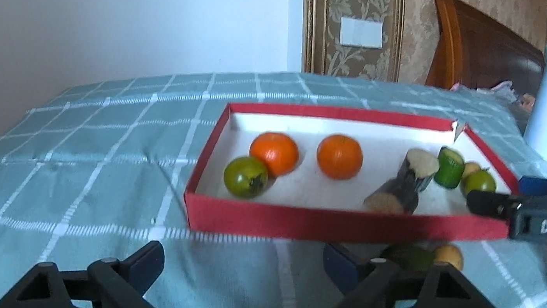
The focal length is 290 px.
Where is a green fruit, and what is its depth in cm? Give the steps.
Pixel: (247, 172)
Edges: (223, 177), (268, 177)
Apparent span = 268 − 223 = 45 px
Physical span ≈ 3.5 cm
Distance = focal length × physical span / apparent span = 290 × 3.5 / 45 = 22.6 cm
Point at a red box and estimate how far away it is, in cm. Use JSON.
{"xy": [324, 216], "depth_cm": 18.2}
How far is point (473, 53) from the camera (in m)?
0.907
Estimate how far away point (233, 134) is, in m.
0.345
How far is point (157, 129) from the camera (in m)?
0.366
